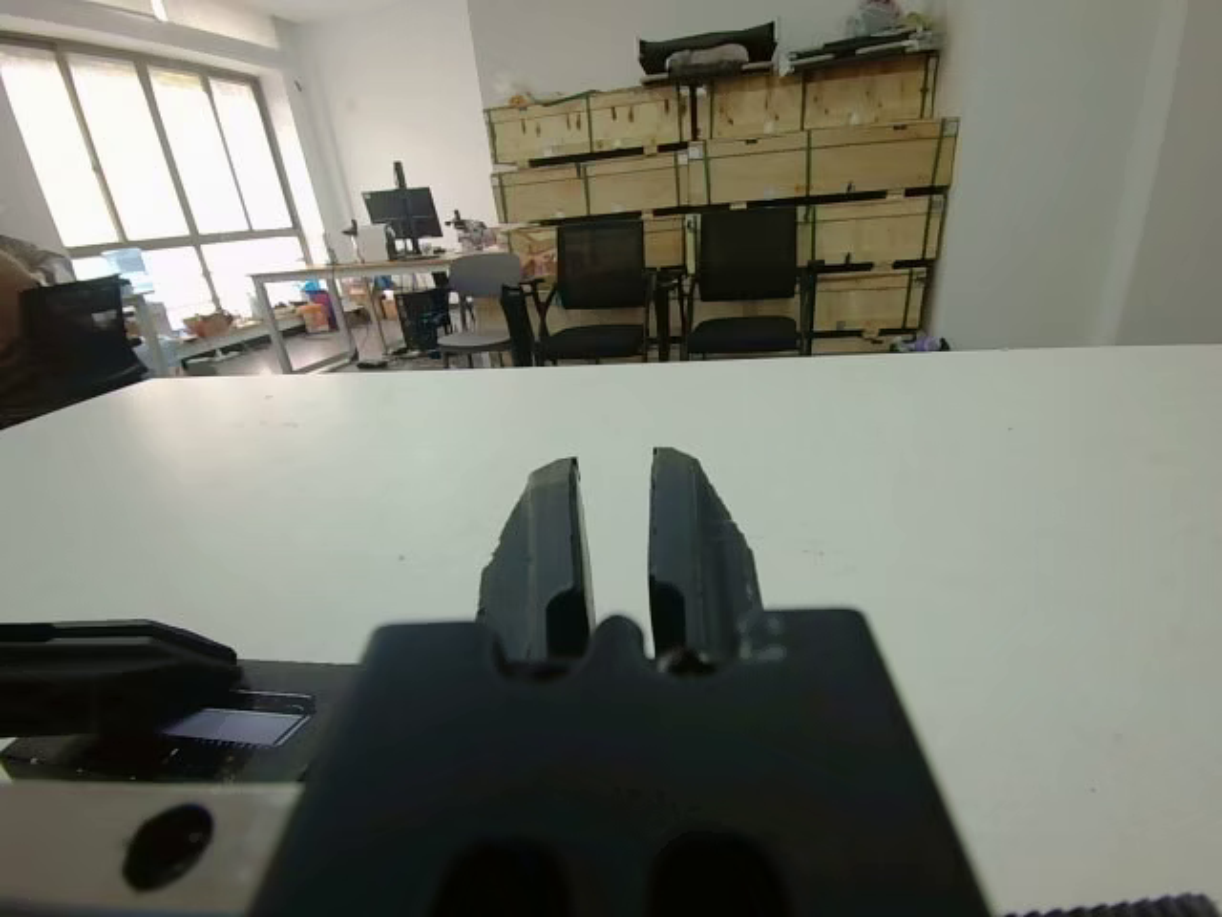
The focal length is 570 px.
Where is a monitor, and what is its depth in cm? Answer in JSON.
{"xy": [388, 205], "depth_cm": 334.5}
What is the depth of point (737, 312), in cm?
241.8
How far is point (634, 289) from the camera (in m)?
2.257
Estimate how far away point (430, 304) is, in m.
3.537
